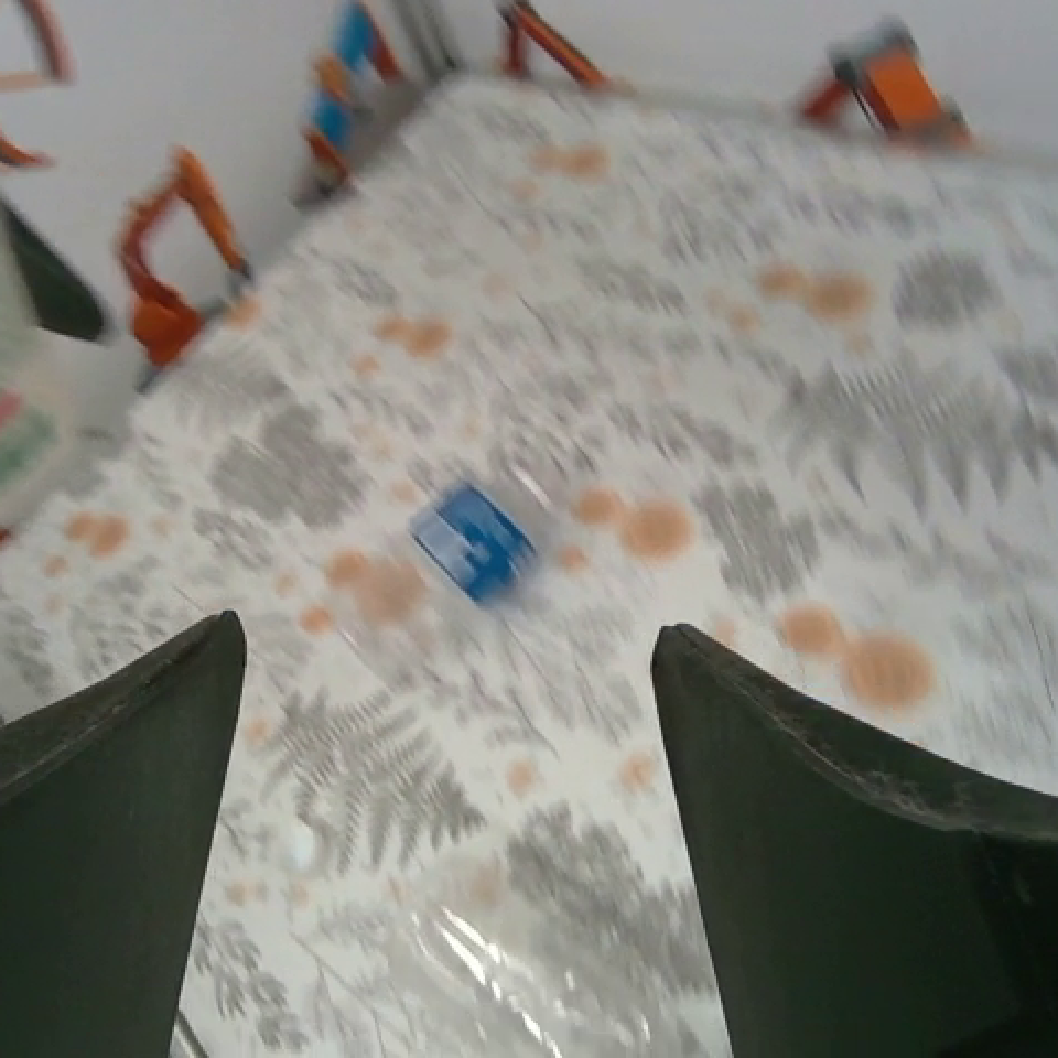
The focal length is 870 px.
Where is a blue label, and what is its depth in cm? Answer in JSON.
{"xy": [463, 530], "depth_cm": 49.1}
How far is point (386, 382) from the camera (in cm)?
67.1
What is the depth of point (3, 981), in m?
0.072
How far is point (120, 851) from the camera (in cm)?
9.6
